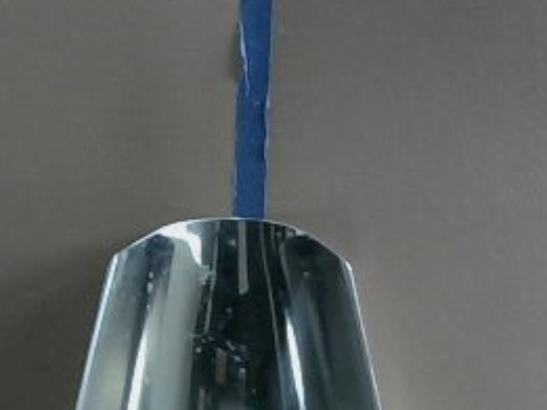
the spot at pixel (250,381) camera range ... 11.2 in
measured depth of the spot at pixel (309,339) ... 11.4 in
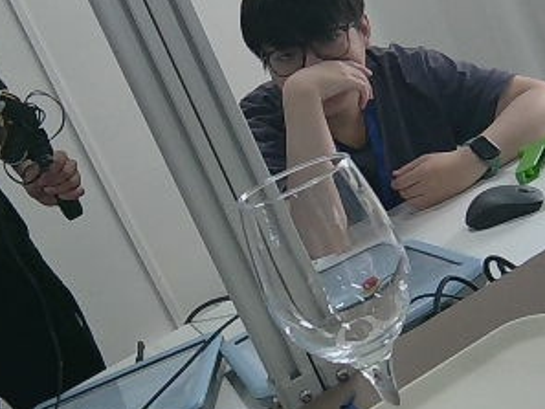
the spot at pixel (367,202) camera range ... 16.5 in
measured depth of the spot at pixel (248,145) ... 24.0 in
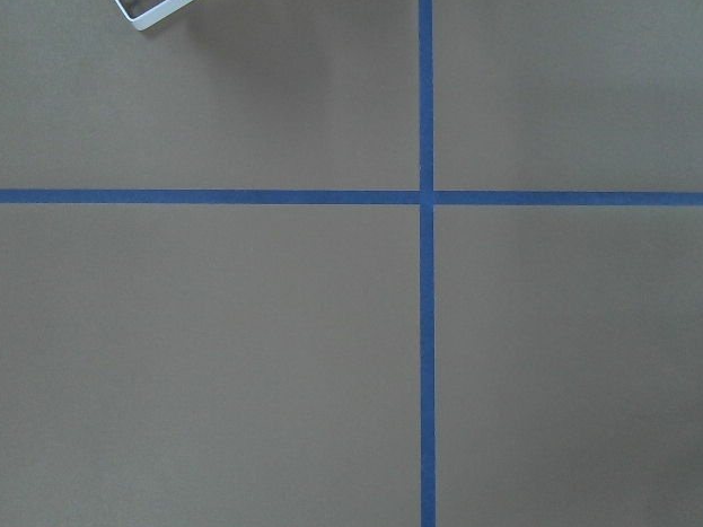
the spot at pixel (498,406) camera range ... 14.4 in
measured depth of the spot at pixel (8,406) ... 14.3 in
